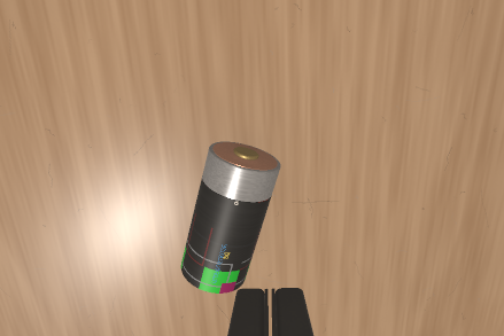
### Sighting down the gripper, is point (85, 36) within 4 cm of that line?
no

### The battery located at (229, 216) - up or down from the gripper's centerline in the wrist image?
up

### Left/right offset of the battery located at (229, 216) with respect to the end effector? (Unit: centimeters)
1.3 cm left

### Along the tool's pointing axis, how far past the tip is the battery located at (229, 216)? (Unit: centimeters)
1.3 cm

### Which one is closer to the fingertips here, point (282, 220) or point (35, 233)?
point (282, 220)

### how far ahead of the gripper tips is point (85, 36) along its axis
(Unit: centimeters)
3.7 cm

